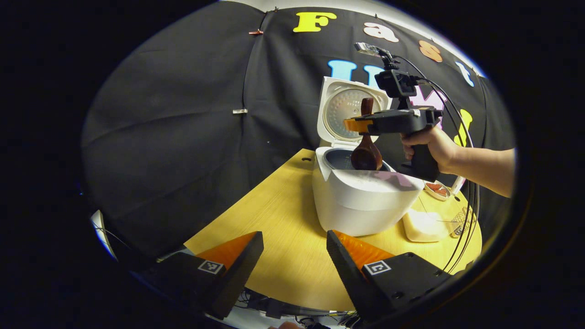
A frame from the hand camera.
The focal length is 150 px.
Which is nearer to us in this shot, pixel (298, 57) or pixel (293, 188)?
Pixel (293, 188).
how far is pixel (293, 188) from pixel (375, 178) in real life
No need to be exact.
318 millimetres.
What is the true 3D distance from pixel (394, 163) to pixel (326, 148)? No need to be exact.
561 millimetres.
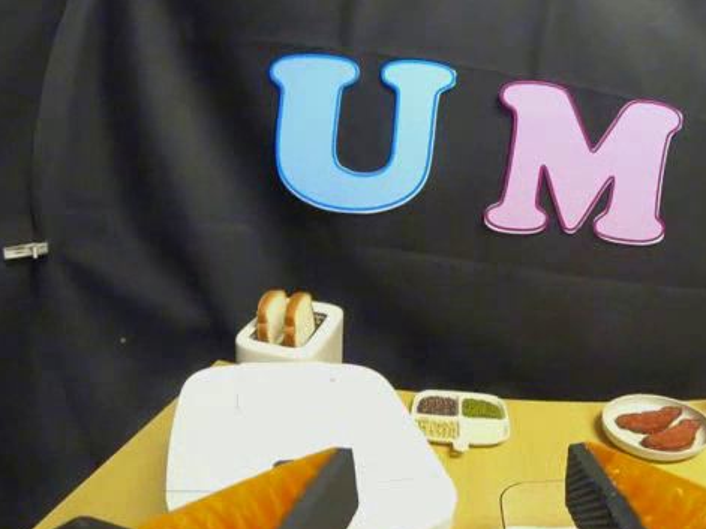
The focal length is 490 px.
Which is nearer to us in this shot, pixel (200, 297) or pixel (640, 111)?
Pixel (640, 111).
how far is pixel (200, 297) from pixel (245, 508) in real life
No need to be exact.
865 millimetres.
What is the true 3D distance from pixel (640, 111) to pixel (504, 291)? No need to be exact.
451 millimetres.
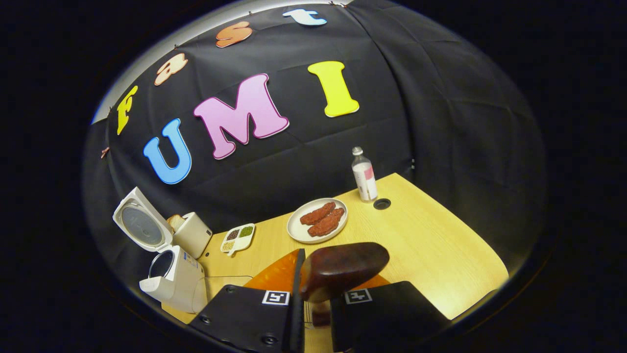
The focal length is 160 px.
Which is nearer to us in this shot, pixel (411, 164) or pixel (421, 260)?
Pixel (421, 260).
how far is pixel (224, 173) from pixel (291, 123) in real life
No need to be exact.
375 millimetres.
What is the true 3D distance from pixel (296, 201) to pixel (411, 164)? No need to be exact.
660 millimetres.
